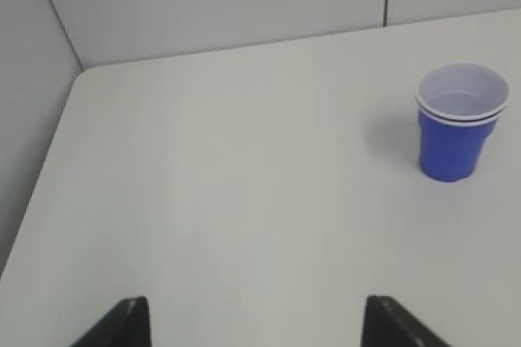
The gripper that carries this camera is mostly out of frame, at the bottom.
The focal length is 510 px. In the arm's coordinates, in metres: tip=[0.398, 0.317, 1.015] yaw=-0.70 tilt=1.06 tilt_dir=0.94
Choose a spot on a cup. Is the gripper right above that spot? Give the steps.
Cup: at (455, 144)
Going straight down, the gripper lands: below the image
Offset right in the image ≈ 0.147 m
Offset up in the image ≈ 0.260 m
Image right, in the arm's axes = (cos(yaw), sin(yaw)) = (cos(-0.70), sin(-0.70)) = (0.765, -0.644)
Image up, in the arm's axes = (-sin(yaw), cos(yaw)) = (0.644, 0.765)
Move = offset right × image right + offset up × image up = 0.147 × (0.765, -0.644) + 0.260 × (0.644, 0.765) = (0.280, 0.104) m
Goal = tip + move = (0.398, 0.317) + (0.280, 0.104) = (0.678, 0.421) m
Distance to move = √(0.280² + 0.104²) = 0.299 m
Lined up (within 0.02 m)? 0.299 ≥ 0.02, so no
